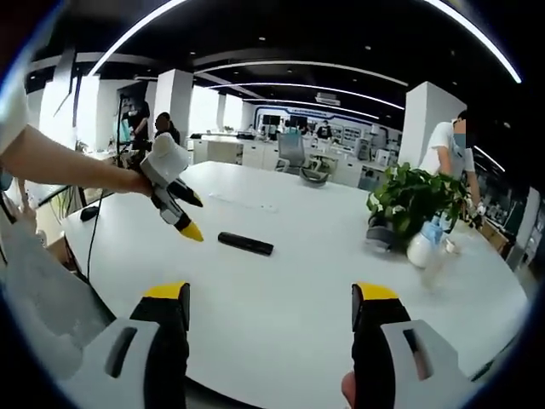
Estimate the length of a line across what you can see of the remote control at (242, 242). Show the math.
Real size ≈ 15.4 cm
Edge pixels: (218, 236), (272, 251)
Size in the image = √((272 - 218)² + (251 - 236)²) = 56 px
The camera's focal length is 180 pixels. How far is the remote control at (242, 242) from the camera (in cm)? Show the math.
Distance from the camera = focal length · real size / size in the image = 180 · 15.4 / 56 = 49.5 cm
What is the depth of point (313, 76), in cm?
370.5
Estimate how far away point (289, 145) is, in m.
2.584
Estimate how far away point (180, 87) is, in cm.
305.6
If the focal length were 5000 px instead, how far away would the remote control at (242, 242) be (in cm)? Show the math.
Distance from the camera = focal length · real size / size in the image = 5000 · 15.4 / 56 = 1375.0 cm
